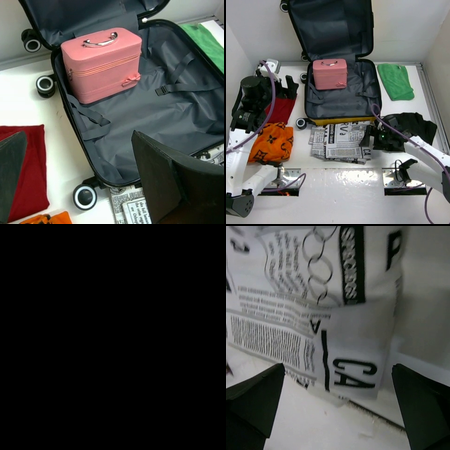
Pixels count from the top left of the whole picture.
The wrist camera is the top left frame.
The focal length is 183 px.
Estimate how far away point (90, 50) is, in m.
0.440
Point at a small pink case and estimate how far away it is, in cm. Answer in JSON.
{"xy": [101, 63], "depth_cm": 44.4}
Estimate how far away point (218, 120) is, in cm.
49.4
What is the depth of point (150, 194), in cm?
10.8
